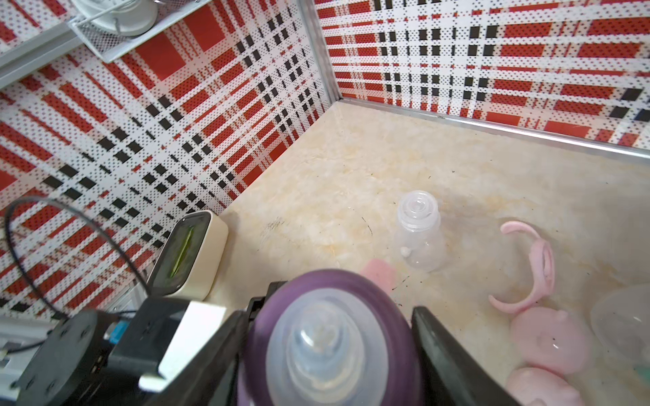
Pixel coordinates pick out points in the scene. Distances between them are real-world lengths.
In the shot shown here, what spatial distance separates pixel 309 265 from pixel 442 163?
0.36 meters

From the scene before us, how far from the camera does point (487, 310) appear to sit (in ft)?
1.09

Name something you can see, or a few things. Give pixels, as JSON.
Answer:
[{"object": "purple collar", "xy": [337, 281]}]

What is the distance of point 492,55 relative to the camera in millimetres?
478

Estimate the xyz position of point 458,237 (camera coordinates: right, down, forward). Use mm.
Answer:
(234, 63, 406)

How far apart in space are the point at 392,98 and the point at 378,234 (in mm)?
463

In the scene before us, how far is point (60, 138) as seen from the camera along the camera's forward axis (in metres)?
0.43

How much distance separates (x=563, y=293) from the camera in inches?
12.45

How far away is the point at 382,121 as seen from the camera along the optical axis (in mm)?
668

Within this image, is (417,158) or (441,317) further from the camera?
(417,158)

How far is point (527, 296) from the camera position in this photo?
1.071ft

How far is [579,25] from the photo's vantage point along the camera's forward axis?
1.217ft

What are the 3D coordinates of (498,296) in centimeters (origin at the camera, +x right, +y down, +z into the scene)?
(25.4, 13.4, 33.7)

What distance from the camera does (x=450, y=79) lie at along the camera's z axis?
0.57m

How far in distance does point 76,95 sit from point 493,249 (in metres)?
0.79

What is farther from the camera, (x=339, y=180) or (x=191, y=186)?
(x=191, y=186)

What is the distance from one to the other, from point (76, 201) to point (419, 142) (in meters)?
0.78

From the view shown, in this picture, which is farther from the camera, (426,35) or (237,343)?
(426,35)
